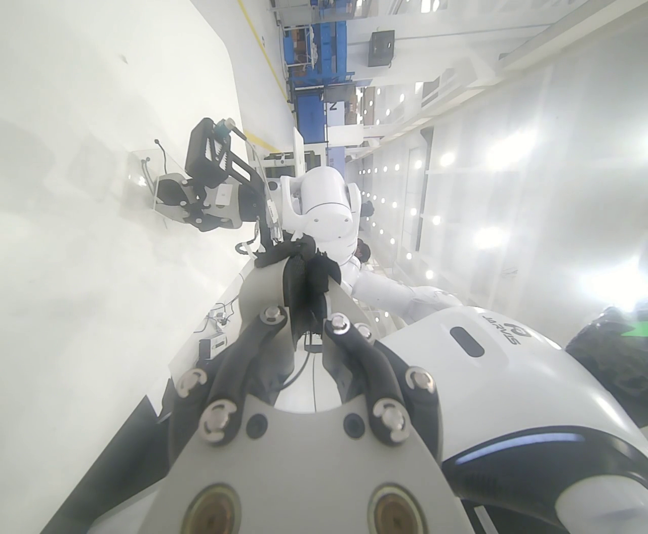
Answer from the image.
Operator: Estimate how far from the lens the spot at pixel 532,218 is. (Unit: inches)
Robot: About 145.3 inches from the camera.
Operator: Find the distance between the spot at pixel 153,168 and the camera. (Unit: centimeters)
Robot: Roughly 34.5 centimeters from the viewpoint.
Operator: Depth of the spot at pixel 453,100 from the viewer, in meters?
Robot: The depth is 4.542 meters.
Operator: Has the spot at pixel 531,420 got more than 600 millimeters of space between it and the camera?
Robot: no
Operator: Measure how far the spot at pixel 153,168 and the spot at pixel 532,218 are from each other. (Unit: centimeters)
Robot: Estimated: 513.8 centimeters.
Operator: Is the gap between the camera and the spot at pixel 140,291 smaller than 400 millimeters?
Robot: yes
